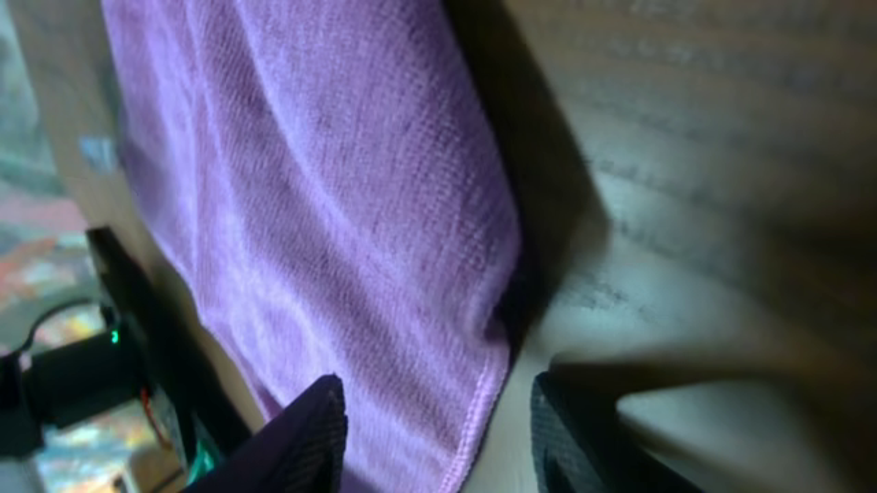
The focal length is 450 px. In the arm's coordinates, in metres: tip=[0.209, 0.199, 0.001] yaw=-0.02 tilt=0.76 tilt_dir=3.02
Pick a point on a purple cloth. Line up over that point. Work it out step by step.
Purple cloth: pixel (315, 170)
Spot straight below the gripper: (470, 381)
Offset right in the picture ≈ -0.050 m
Offset up in the picture ≈ 0.043 m
Picture right, in the arm's axes = (cos(yaw), sin(yaw)) = (cos(-0.02), sin(-0.02)) = (1.000, -0.020)
Picture up, in the arm's axes = (-sin(yaw), cos(yaw)) = (0.020, 1.000)
Move = offset right × picture right + offset up × picture up = -0.050 × (1.000, -0.020) + 0.043 × (0.020, 1.000) = (-0.049, 0.044) m
New position = tip + move = (0.209, 0.199) + (-0.049, 0.044) = (0.160, 0.243) m
Distance to move = √((-0.049)² + 0.044²) = 0.066 m
Lined up before moving (within 0.02 m)? 0.066 ≥ 0.02, so no
